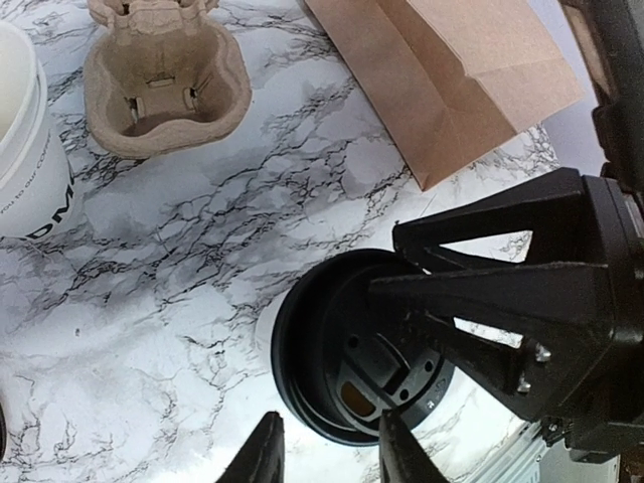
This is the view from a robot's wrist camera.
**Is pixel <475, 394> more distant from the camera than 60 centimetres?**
no

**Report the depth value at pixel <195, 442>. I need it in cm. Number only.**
19.5

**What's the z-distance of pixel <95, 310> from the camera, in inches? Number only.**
7.3

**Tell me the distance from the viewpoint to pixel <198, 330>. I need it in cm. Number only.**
21.2

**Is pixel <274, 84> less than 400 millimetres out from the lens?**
yes

